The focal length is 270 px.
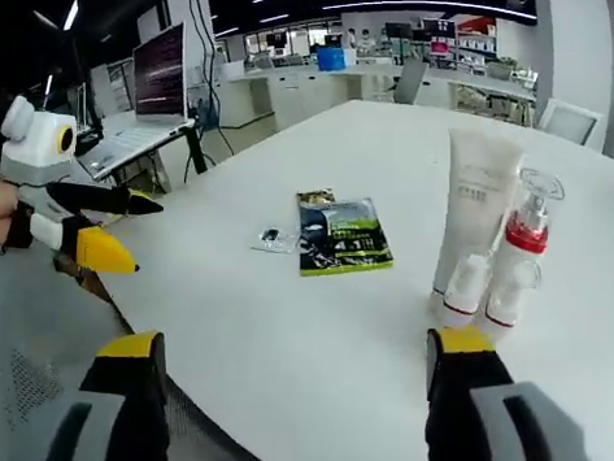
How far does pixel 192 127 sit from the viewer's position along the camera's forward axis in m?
0.55

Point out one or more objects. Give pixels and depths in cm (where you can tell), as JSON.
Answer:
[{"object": "small clear sachet", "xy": [273, 240]}, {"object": "red-collared pump bottle", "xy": [518, 253], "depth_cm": 15.7}, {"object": "dark green-and-yellow packet", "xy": [343, 234], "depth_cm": 38.0}, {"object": "small white bottle", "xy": [466, 288], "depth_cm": 15.9}, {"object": "tall white tube", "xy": [474, 207], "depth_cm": 18.2}]

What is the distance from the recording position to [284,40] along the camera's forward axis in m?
4.35

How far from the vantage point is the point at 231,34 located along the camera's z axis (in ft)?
14.27

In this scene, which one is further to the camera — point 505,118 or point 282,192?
point 505,118

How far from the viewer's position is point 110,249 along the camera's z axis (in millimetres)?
155

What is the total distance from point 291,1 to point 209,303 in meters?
5.96

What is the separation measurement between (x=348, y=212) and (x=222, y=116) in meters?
3.70

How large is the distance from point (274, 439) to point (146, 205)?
273mm

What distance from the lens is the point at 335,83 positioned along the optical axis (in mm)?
2481

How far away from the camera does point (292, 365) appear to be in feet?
0.78

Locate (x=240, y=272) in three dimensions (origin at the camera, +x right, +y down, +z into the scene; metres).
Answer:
(-0.085, 0.054, 0.344)

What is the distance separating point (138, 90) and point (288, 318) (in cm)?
78.3

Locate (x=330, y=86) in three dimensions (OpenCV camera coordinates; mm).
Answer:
(245, -1430, 2446)

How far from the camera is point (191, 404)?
20.2cm

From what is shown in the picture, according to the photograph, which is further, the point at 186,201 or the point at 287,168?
the point at 287,168

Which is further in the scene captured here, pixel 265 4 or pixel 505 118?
pixel 265 4

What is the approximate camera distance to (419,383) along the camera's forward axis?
0.20m
